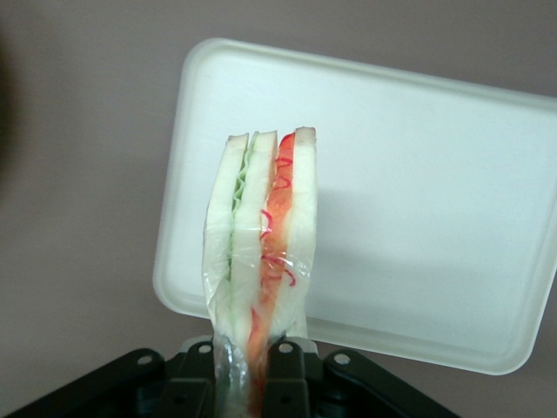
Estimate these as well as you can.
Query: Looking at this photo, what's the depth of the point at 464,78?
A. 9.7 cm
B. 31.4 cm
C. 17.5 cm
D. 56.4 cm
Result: B
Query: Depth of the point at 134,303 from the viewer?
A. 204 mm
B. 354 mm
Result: B
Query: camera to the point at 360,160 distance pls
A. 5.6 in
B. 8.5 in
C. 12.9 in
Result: C
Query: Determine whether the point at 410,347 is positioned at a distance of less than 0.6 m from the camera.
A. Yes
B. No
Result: A
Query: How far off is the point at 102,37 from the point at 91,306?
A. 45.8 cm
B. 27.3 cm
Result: B
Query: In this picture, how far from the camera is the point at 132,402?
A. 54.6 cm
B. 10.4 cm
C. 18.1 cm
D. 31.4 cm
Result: B
